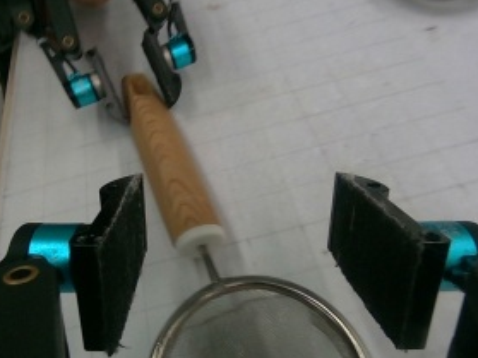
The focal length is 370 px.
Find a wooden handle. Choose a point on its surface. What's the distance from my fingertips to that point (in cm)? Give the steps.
Where the fingertips would meet: pixel (230, 215), depth ≈ 11.2 cm
Wooden handle: pixel (194, 226), depth ≈ 14.0 cm
Ahead = object depth - fingertip depth = 14.0 - 11.2 = 2.8 cm
Right of the fingertips ≈ -1.1 cm
Down from the fingertips ≈ 0.6 cm
Straight-line distance = √(ahead² + right² + down²) = √(2.8² + (-1.1)² + 0.6²) = 3.1 cm
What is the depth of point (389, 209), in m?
0.08
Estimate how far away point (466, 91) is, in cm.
18.5
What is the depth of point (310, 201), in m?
0.17
